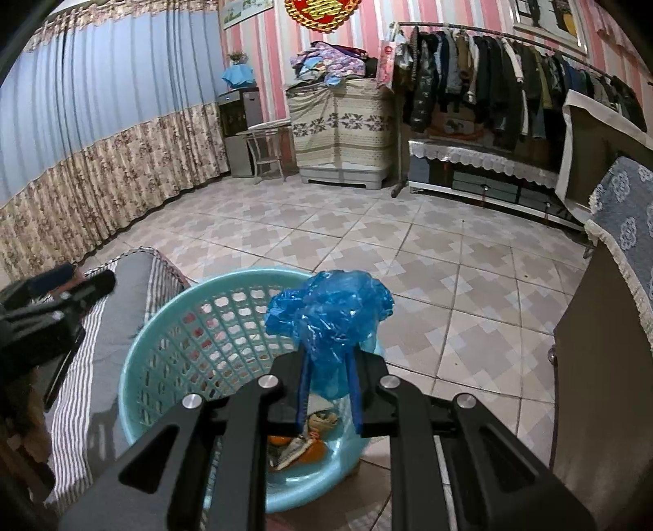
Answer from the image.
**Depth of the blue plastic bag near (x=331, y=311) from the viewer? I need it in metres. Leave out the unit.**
0.102

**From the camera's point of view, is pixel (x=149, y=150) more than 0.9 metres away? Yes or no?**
Yes

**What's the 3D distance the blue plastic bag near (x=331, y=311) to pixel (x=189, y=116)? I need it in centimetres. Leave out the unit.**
295.1

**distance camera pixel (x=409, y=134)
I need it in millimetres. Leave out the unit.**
1681

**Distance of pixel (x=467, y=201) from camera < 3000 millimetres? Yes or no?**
Yes

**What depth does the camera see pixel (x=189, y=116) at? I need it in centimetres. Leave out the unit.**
204.4

